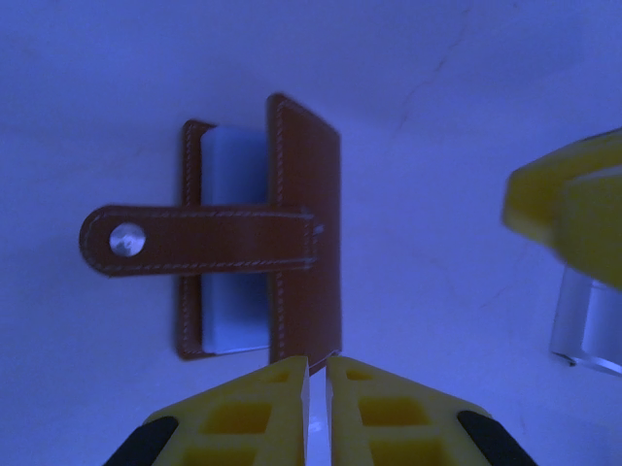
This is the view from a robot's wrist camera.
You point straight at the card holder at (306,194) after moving 0.4 centimeters left and 2.0 centimeters up.
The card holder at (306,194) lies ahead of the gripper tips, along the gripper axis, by 7.3 centimeters.
